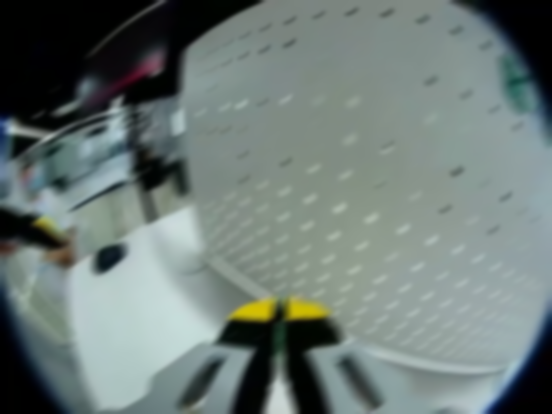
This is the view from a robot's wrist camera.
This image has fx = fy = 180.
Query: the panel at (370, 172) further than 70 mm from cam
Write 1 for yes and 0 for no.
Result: 1
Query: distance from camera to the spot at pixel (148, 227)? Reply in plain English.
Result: From the viewpoint of this photo, the spot at pixel (148, 227) is 417 mm away.
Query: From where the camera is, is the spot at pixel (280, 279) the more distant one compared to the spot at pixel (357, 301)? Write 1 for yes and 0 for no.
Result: 1
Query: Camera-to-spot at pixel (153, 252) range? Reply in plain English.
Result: The z-distance from the camera to the spot at pixel (153, 252) is 331 mm.
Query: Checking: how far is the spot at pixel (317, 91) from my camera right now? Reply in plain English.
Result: The depth of the spot at pixel (317, 91) is 107 mm.
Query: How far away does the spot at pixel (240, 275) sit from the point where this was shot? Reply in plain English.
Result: In camera coordinates, the spot at pixel (240, 275) has a depth of 279 mm.
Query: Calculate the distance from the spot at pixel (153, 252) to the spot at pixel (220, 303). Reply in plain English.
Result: distance from the spot at pixel (153, 252) to the spot at pixel (220, 303) is roughly 215 mm
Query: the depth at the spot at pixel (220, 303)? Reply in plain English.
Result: The depth of the spot at pixel (220, 303) is 246 mm.
